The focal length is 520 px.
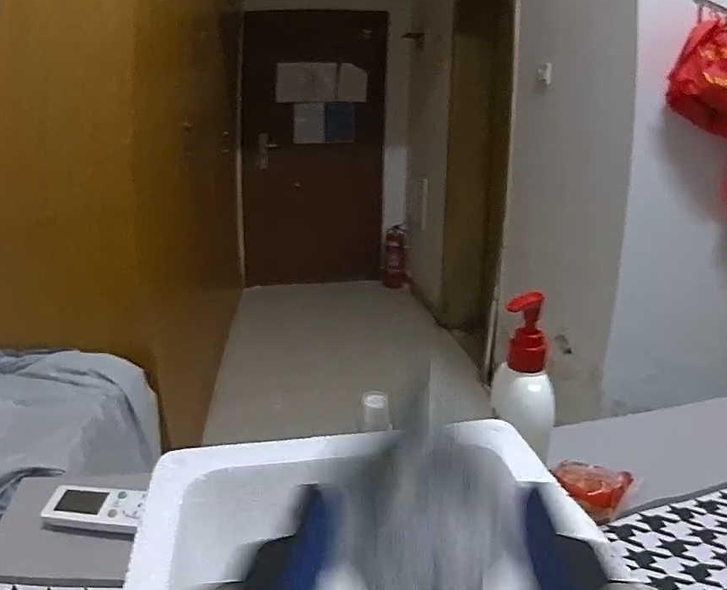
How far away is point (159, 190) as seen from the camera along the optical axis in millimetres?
1445

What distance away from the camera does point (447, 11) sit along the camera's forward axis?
8.797ft

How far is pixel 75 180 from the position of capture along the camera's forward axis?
3.807 feet

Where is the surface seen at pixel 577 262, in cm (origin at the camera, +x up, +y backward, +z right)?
(11.3, -154.8, 66.8)

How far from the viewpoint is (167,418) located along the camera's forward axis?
55.89 inches

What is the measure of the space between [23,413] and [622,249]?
1582 millimetres

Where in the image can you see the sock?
(433, 584)

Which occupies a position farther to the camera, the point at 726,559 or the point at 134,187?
the point at 134,187

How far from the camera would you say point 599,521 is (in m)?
0.378

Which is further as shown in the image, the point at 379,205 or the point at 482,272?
the point at 379,205

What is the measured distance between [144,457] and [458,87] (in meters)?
2.309

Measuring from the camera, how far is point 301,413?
82.65 inches

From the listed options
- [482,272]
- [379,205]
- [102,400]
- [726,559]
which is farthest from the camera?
[379,205]

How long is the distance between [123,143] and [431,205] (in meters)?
2.237

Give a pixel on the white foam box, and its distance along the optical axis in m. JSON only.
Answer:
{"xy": [181, 518], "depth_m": 0.187}

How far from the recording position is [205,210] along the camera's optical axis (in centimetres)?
228.3

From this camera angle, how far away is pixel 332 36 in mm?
3468

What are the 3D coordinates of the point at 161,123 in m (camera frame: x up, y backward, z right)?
(0.527, -1.444, -0.614)

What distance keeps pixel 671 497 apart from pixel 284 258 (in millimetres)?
3615
